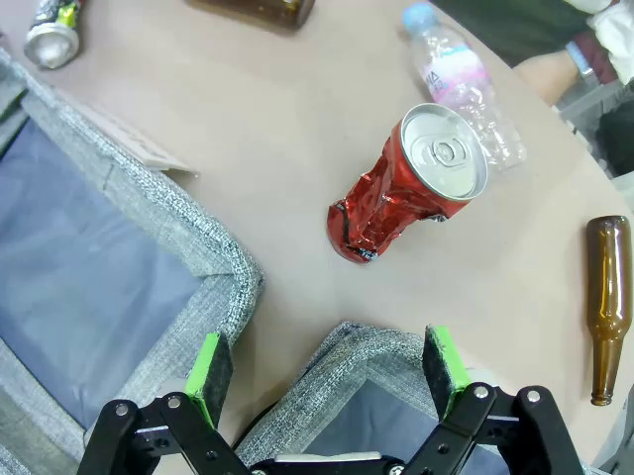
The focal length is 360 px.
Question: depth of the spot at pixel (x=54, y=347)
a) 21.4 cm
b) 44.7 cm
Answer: a

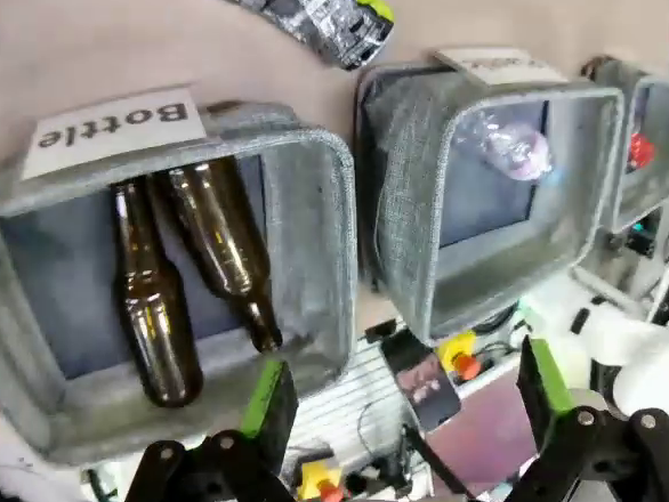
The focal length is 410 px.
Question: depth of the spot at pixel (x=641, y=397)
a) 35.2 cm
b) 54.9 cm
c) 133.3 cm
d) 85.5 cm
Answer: b

